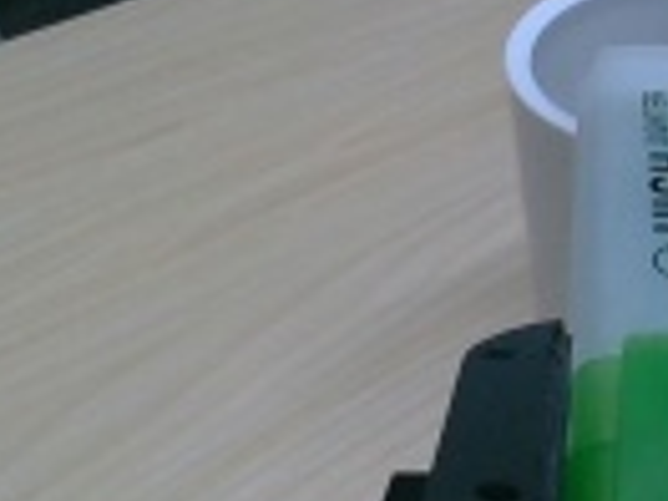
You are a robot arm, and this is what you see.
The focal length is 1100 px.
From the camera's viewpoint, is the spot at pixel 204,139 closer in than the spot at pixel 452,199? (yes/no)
no
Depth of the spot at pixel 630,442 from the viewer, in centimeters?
Looks like 9.3 cm.
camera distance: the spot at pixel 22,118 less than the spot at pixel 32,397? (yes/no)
no
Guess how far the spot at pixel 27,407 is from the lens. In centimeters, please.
Maybe 33.2 cm.
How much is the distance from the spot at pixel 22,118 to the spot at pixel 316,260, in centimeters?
Roughly 16.0 cm in a straight line.
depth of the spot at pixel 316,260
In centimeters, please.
About 36.0 cm from the camera.
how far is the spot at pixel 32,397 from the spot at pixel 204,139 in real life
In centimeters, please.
Around 13.0 cm.
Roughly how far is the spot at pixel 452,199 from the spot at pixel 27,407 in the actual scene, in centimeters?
Looks like 14.3 cm.
